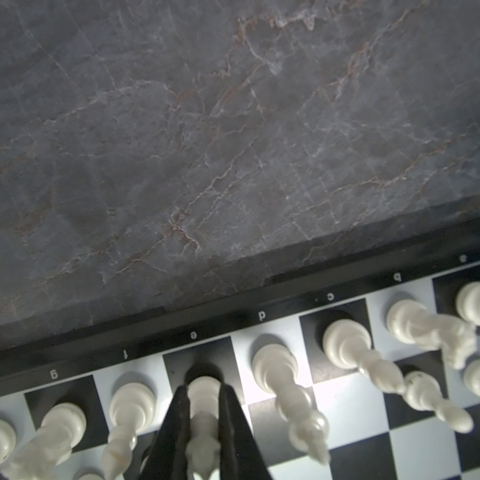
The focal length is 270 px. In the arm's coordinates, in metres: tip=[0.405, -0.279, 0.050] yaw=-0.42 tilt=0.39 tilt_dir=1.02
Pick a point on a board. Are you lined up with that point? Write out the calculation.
Board: at (388, 441)
Spot straight below the gripper: (203, 400)
Offset right in the image ≈ 0.090 m
Offset up in the image ≈ -0.039 m
Image right, in the arm's axes = (cos(yaw), sin(yaw)) = (cos(-0.42), sin(-0.42)) = (0.913, -0.408)
Image up, in the arm's axes = (-sin(yaw), cos(yaw)) = (0.408, 0.913)
Move = offset right × image right + offset up × image up = 0.090 × (0.913, -0.408) + (-0.039) × (0.408, 0.913) = (0.066, -0.072) m
Goal = tip + move = (0.405, -0.279) + (0.066, -0.072) = (0.471, -0.351) m
Distance to move = √(0.066² + (-0.072)²) = 0.098 m
Lined up (within 0.02 m)? 0.098 ≥ 0.02, so no
